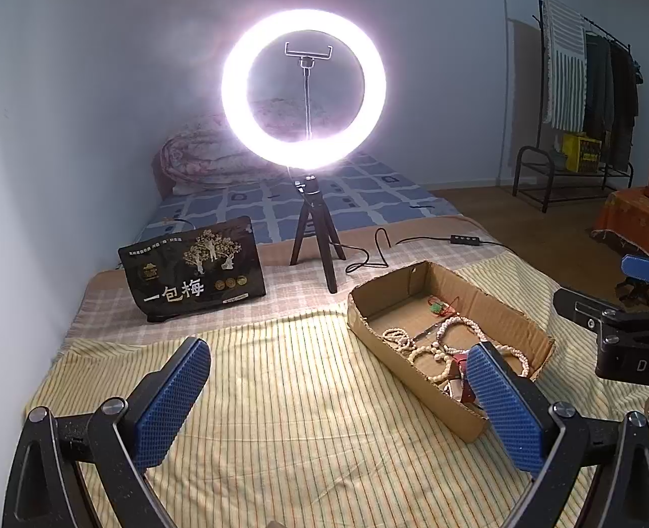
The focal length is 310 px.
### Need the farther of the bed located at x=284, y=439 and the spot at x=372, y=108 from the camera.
spot at x=372, y=108

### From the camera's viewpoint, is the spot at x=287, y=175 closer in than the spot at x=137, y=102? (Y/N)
N

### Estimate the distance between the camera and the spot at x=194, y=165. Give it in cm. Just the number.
111.5

